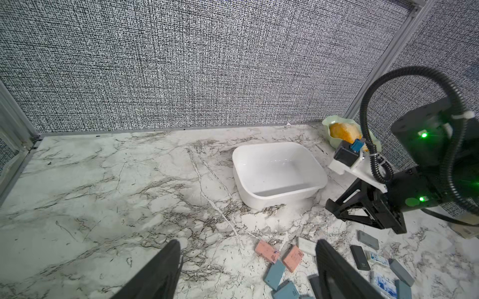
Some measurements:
> If the black eraser at (356, 249) and the pink eraser at (265, 249) were packed into a tray keeping their left-to-right order from the photo, which end would the black eraser at (356, 249) go in, right or left? Format: JSON
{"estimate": "right"}
> After mirroring the image left-to-right, would the pink eraser at (265, 249) sit to the right or left of the black eraser at (356, 249)? Format: JSON
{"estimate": "right"}
